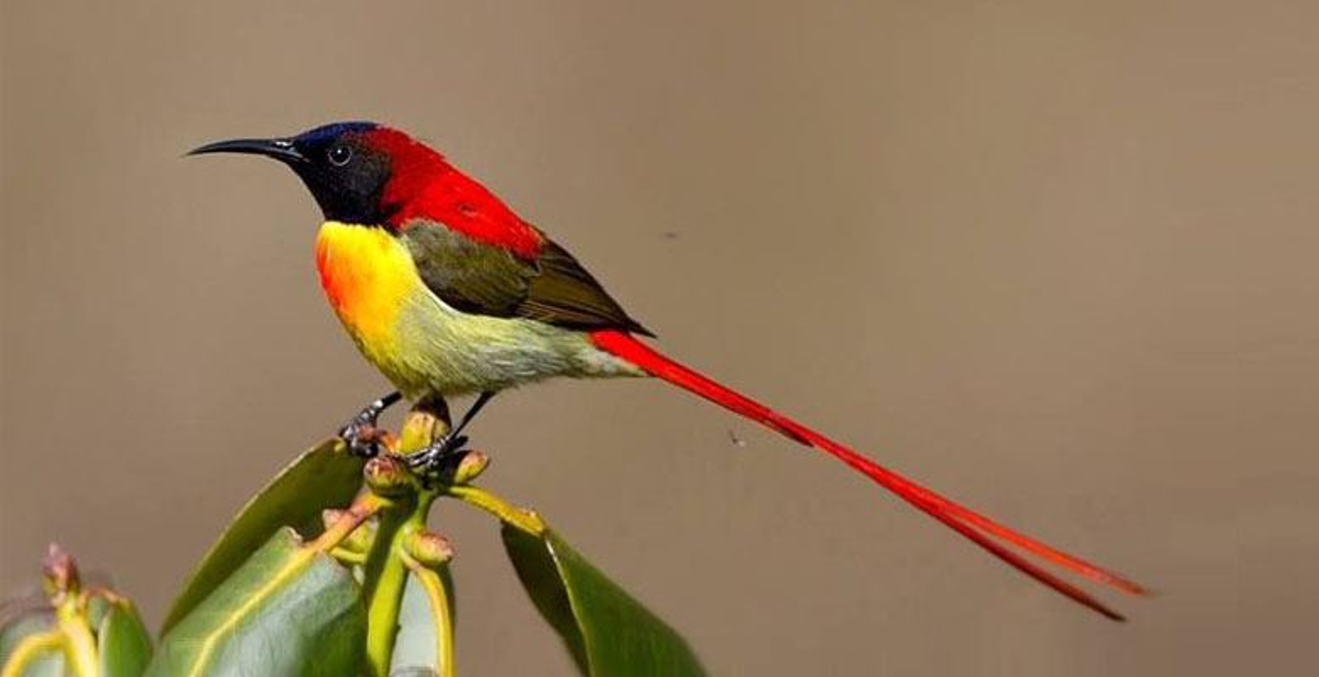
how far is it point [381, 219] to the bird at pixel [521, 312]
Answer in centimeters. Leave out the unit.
2.9
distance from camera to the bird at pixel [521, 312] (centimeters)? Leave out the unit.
50.9
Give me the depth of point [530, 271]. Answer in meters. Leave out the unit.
0.508
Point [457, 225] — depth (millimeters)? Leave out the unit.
500
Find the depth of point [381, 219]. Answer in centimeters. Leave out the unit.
50.0
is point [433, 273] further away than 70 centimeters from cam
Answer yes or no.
no
